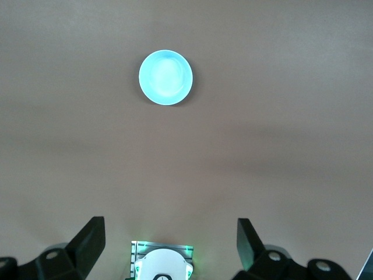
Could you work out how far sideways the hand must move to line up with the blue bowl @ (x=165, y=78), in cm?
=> I'd say 4.0 cm left.
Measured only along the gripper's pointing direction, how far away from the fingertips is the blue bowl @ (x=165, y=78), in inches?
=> Close to 15.8 in.
